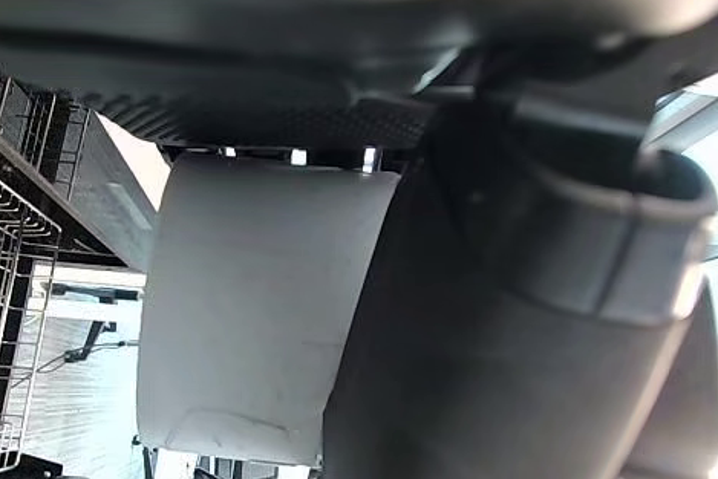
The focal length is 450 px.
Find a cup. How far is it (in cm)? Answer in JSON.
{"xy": [248, 306], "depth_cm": 8.2}
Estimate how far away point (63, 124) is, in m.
0.308
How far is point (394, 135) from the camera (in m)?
0.070
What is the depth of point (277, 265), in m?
0.082
